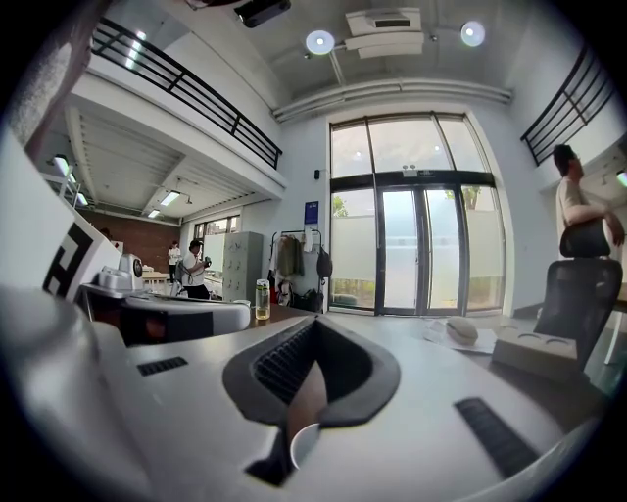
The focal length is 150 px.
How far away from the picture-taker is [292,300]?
94.93 inches

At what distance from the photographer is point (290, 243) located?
8.267 ft

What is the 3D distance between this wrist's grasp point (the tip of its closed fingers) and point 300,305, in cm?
246.3

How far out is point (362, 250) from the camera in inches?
102.82

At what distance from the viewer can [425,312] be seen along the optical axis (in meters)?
2.024

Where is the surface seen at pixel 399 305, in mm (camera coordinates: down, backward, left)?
(1053, -2255, -1436)

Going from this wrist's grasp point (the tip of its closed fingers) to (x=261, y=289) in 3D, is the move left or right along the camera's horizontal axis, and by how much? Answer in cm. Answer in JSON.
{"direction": "left", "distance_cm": 23.8}

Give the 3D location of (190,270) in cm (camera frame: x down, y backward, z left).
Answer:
(45.1, -213.4, 224.2)

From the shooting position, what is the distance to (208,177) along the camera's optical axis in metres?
2.511

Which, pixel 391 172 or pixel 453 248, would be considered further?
pixel 391 172

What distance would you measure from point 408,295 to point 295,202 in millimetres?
2745

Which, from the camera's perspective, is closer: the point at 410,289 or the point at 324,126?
the point at 410,289

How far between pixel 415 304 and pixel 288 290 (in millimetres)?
2194

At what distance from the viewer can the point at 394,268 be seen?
2354mm

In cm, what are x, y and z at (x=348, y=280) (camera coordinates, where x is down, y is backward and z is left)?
(67.8, -268.5, -59.8)

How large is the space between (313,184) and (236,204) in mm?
2207

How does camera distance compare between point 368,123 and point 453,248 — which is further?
point 368,123

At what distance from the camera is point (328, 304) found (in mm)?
2695

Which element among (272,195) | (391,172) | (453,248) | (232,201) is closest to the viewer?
(453,248)

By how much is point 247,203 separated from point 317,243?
2.184 metres

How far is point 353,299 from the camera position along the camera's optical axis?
263.0 cm

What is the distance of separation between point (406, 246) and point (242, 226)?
144.88 inches

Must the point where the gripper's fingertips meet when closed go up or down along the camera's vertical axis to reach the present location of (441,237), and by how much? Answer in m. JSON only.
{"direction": "up", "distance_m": 0.172}

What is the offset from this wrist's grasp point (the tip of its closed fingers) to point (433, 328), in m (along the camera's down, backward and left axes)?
(0.264, -0.316, -0.447)

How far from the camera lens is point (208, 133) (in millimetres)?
1456

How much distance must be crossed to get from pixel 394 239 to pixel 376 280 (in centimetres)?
78.3

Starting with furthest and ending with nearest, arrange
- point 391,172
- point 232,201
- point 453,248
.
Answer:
1. point 232,201
2. point 391,172
3. point 453,248
